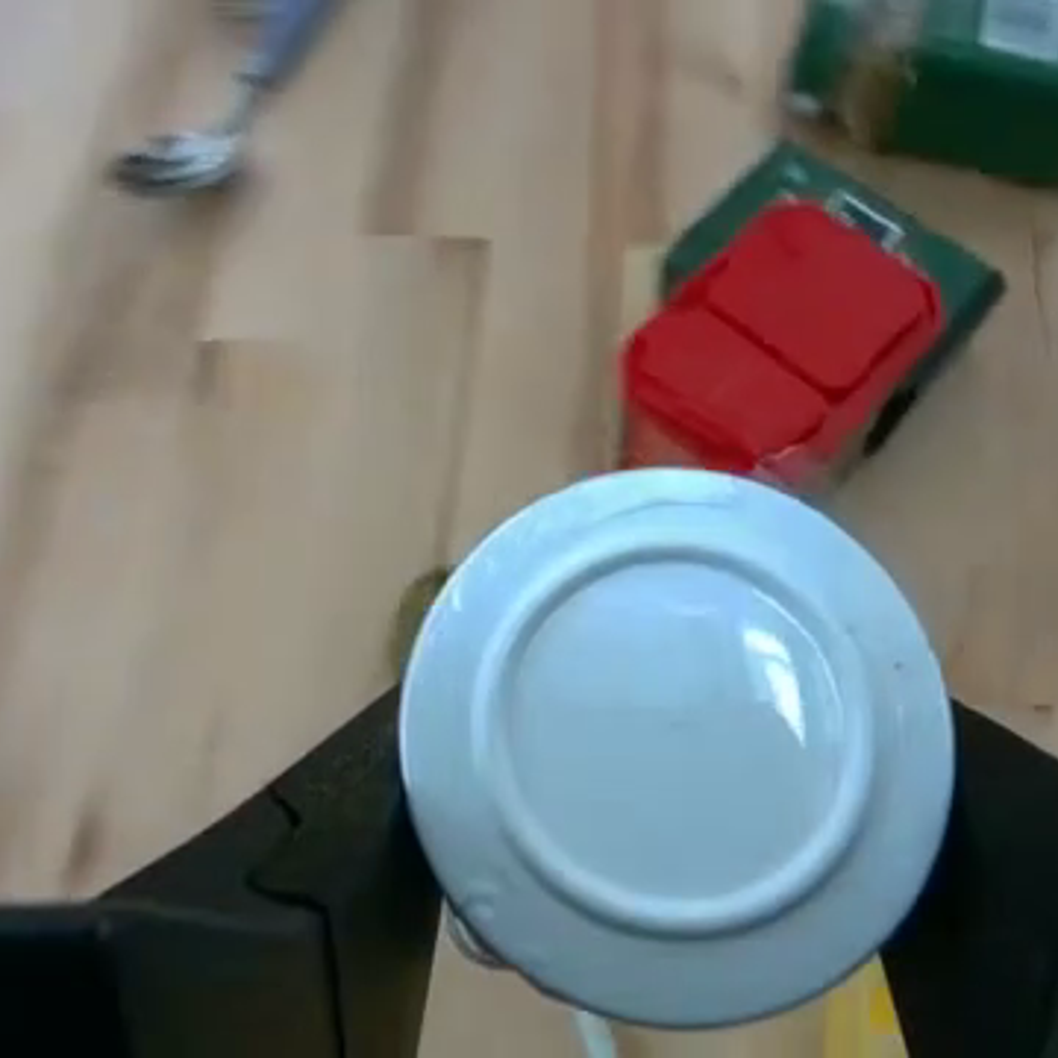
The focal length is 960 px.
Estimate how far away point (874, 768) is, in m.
0.074
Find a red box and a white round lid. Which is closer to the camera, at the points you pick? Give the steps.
Red box: pixel (786, 339), depth ≈ 20.0 cm
White round lid: pixel (674, 750), depth ≈ 7.5 cm
Depths: 7.5 < 20.0
Closer: white round lid
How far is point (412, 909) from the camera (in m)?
0.080
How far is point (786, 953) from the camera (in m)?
0.071
